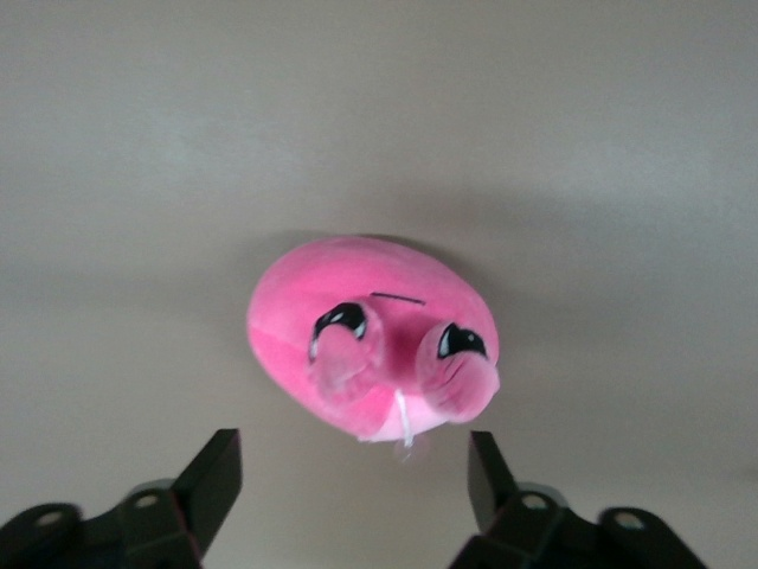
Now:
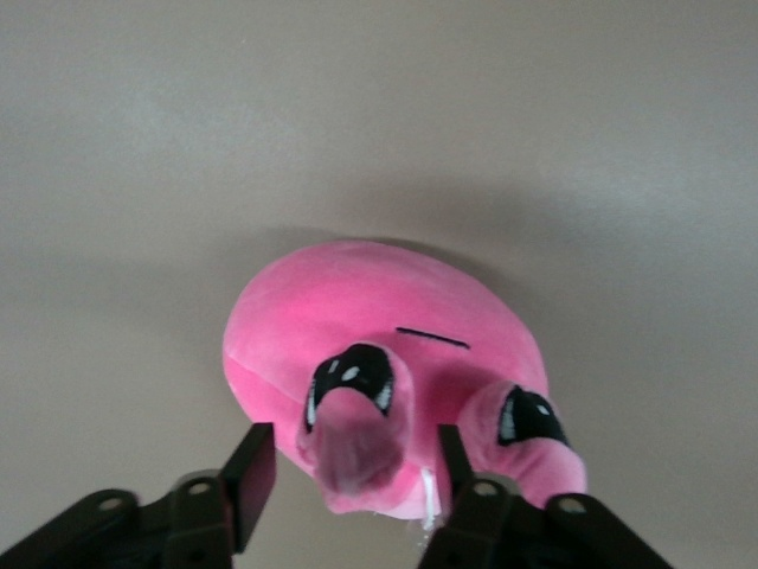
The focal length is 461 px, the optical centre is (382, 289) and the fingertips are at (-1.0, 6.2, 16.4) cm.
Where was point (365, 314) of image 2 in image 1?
[349, 285]
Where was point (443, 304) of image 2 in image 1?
[406, 275]
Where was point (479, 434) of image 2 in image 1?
[427, 355]
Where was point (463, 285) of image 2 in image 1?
[423, 262]
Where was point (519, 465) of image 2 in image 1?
[450, 370]
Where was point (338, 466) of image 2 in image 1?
[330, 373]
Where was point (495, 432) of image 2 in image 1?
[436, 352]
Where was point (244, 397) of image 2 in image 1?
[265, 356]
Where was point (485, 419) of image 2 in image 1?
[430, 345]
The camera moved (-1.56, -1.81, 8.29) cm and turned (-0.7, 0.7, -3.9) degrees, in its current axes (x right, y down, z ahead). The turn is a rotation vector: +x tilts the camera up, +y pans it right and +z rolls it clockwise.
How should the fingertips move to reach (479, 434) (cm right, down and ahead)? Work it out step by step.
In image 1: (427, 355)
Lens distortion: small
With the camera's turn undone = (427, 355) rotated by (0.7, -0.7, 3.9) degrees = (417, 352)
Disparity in y = 352 - 434 = -82 px
Pixels from centre = 352 - 289 = 63 px
Depth = (focal length · move down - pixels from centre · move ahead) / disparity = (461 · (-1.81) - 63 · 8.29) / (-82) = (-834.41 - 522.27) / (-82) = -1356.68 / (-82) = 16.5 cm
Right of the camera = (x - centre x) · depth / focal length = (479 - 382) · 16.5 / 461 = 3.5 cm
Down from the camera = (y - centre y) · depth / focal length = (434 - 289) · 16.5 / 461 = 5.2 cm
Offset = (right, down, depth) - fingertips = (3.5, 5.2, 16.5) - (-1.0, 6.2, 16.4) = (4.5, -1.0, 0.1) cm
Between the fingers? maybe
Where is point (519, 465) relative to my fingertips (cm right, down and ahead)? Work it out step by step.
In image 1: (450, 370)
Lens distortion: small
With the camera's turn undone = (450, 370) rotated by (0.7, -0.7, 3.9) degrees = (439, 368)
Disparity in y = 368 - 465 = -97 px
Pixels from centre = 368 - 289 = 79 px
Depth = (focal length · move down - pixels from centre · move ahead) / disparity = (461 · (-1.81) - 79 · 8.29) / (-97) = (-834.41 - 654.91) / (-97) = -1489.32 / (-97) = 15.4 cm
Right of the camera = (x - centre x) · depth / focal length = (519 - 382) · 15.4 / 461 = 4.6 cm
Down from the camera = (y - centre y) · depth / focal length = (465 - 289) · 15.4 / 461 = 5.9 cm
Offset = (right, down, depth) - fingertips = (4.6, 5.9, 15.4) - (-1.0, 6.2, 16.4) = (5.6, -0.3, -1.0) cm
Between the fingers? no
